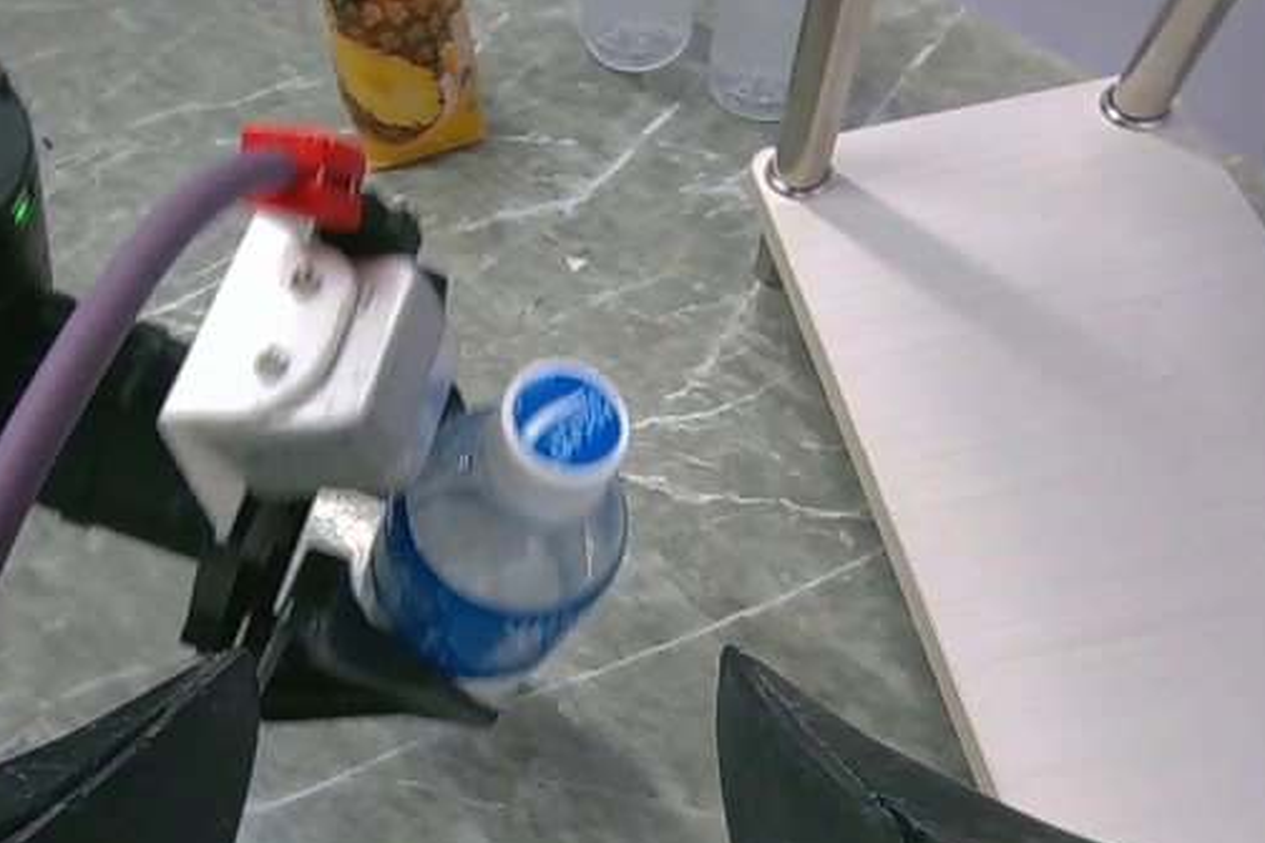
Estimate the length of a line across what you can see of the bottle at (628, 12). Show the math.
Physical span ≈ 6.2 cm
Edge pixels: (582, 12), (692, 12)
Span in the image = 692 - 582 = 110 px
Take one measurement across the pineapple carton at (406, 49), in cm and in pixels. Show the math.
Physical span ≈ 7.1 cm
Edge pixels: (336, 63), (472, 37)
Span in the image = √((472 - 336)² + (63 - 37)²) = 138 px
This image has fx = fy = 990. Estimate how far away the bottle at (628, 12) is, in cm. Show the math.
Depth = focal length × physical span / span in the image = 990 × 6.2 / 110 = 55.8 cm
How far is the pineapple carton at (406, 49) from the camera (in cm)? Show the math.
Depth = focal length × physical span / span in the image = 990 × 7.1 / 138 = 50.9 cm
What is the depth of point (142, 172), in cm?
58.0
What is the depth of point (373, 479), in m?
0.199
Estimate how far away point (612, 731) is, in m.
0.420
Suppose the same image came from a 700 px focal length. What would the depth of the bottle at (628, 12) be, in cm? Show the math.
Depth = focal length × physical span / span in the image = 700 × 6.2 / 110 = 39.5 cm
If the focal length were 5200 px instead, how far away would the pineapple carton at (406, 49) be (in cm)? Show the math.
Depth = focal length × physical span / span in the image = 5200 × 7.1 / 138 = 267.5 cm
